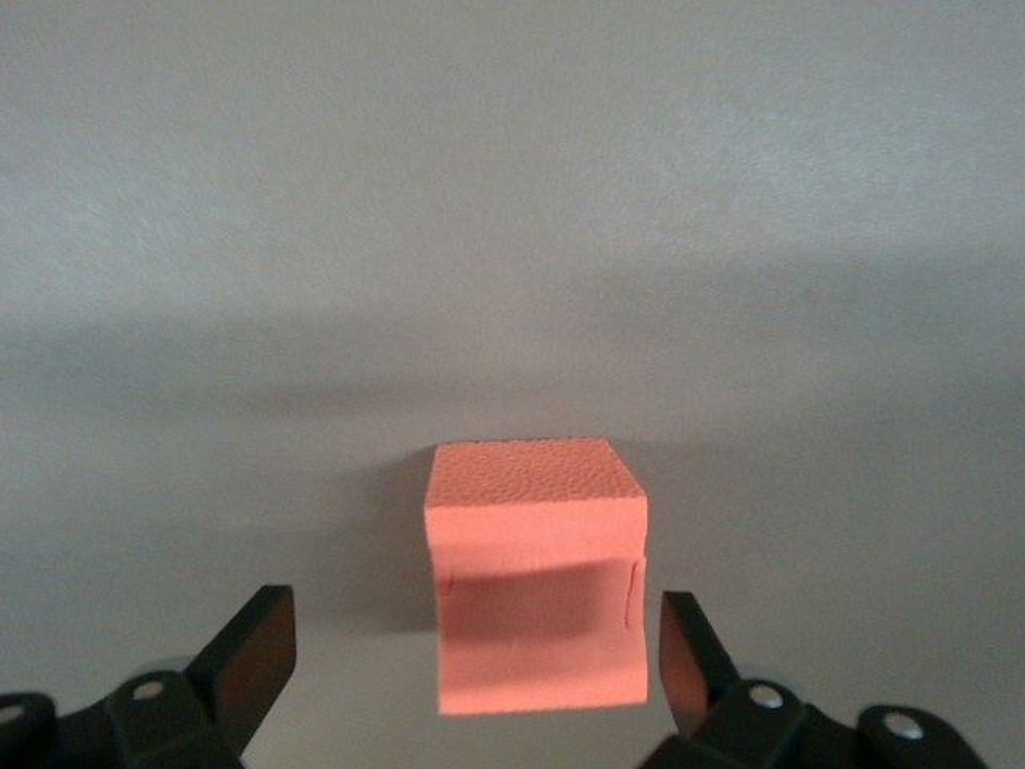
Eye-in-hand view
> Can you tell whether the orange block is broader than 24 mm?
Yes.
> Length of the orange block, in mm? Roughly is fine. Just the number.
80
